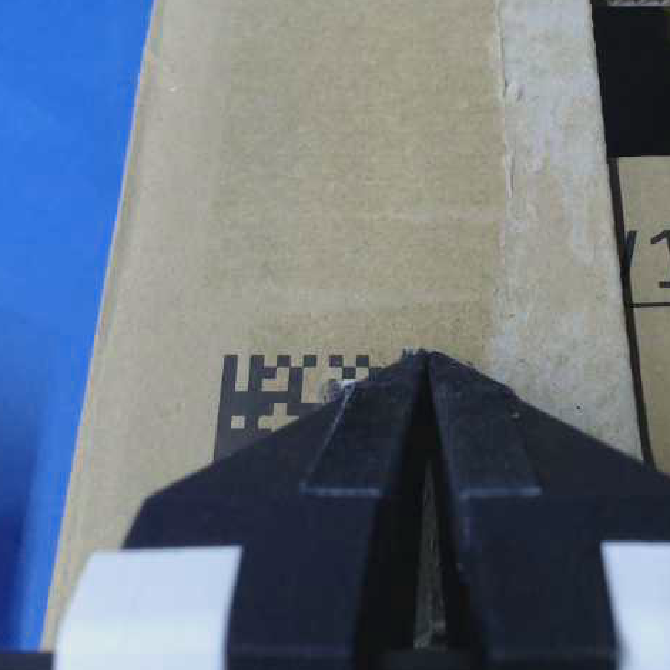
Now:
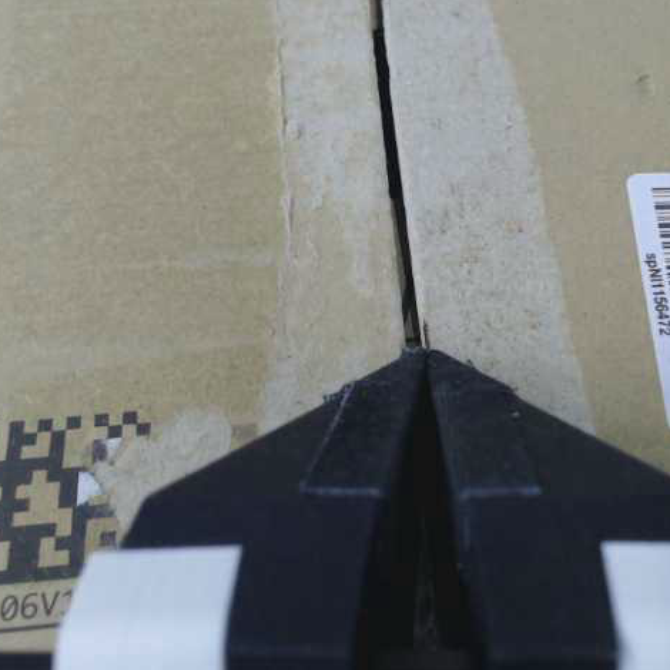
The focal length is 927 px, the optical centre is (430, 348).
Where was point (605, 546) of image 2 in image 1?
on the gripper
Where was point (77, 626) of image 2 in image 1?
on the gripper
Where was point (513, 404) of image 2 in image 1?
on the gripper
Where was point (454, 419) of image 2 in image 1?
on the gripper
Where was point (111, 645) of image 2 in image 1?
on the gripper
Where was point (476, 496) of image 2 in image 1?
on the gripper
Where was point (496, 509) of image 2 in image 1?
on the gripper
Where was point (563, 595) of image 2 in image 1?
on the gripper
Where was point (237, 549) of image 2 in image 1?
on the gripper
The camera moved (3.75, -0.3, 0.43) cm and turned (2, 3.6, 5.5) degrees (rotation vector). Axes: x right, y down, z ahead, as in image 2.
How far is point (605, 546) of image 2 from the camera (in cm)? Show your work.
Match in image 1: it moves with the camera, so can't triangulate
Estimated depth ~ 8.5 cm
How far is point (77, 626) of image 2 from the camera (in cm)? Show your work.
Match in image 1: it moves with the camera, so can't triangulate
Estimated depth ~ 7.8 cm
